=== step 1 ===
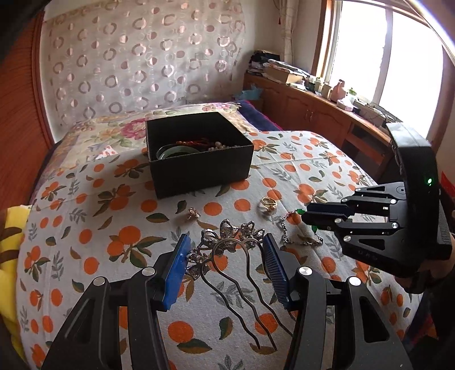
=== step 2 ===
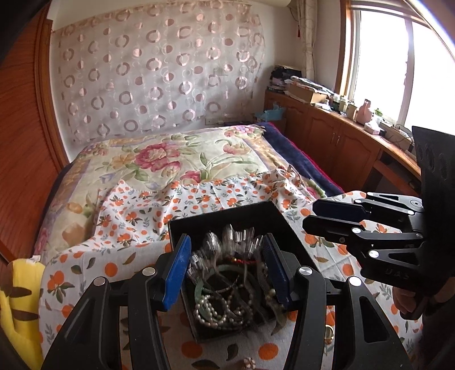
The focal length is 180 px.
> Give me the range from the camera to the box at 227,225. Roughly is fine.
approximately 21 cm
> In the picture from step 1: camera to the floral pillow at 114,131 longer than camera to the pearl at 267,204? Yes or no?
yes
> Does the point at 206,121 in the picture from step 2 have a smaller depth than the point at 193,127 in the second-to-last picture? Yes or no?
no
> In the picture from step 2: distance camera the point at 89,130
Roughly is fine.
approximately 138 cm
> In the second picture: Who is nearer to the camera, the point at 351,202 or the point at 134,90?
the point at 351,202
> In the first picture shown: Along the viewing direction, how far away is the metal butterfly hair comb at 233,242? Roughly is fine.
approximately 12 cm
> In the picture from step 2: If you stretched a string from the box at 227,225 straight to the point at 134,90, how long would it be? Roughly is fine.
approximately 184 cm
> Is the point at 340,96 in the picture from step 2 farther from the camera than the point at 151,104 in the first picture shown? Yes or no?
no
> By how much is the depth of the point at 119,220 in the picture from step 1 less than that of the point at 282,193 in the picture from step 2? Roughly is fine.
44 cm
